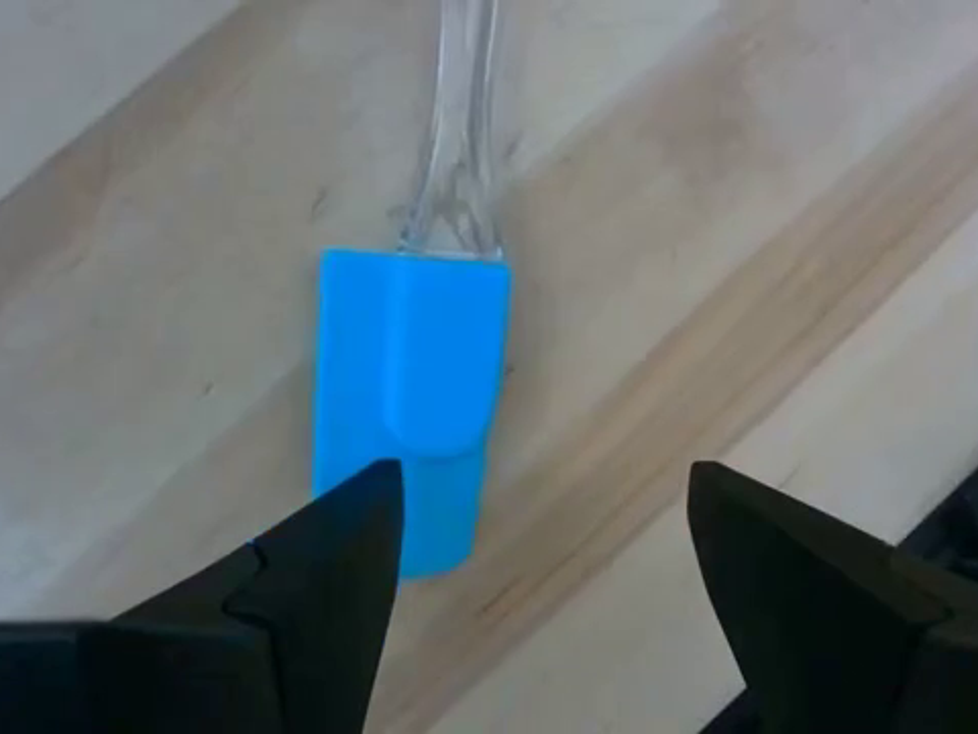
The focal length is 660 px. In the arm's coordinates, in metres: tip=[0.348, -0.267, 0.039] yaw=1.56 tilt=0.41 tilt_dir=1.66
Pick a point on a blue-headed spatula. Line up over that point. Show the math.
Blue-headed spatula: pixel (410, 398)
Where the gripper would land: (501, 444)
Offset right in the picture ≈ -0.019 m
Offset up in the picture ≈ 0.015 m
Picture right, in the arm's axes = (cos(yaw), sin(yaw)) = (cos(1.56), sin(1.56)) = (0.011, 1.000)
Picture up, in the arm's axes = (-sin(yaw), cos(yaw)) = (-1.000, 0.011)
Move = offset right · picture right + offset up · picture up = -0.019 · (0.011, 1.000) + 0.015 · (-1.000, 0.011) = (-0.015, -0.019) m
New position = tip + move = (0.348, -0.267) + (-0.015, -0.019) = (0.333, -0.286) m
Distance to move = √((-0.015)² + (-0.019)²) = 0.024 m
Lined up before moving (within 0.02 m)? 0.024 ≥ 0.02, so no
